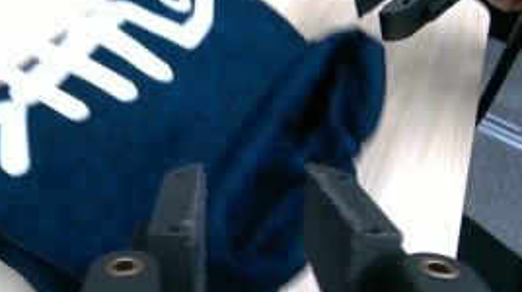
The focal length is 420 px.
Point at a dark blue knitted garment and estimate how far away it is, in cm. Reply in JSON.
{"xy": [182, 80], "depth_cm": 19.6}
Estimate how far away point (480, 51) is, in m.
0.344
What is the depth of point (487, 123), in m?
1.310
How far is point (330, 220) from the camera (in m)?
0.087
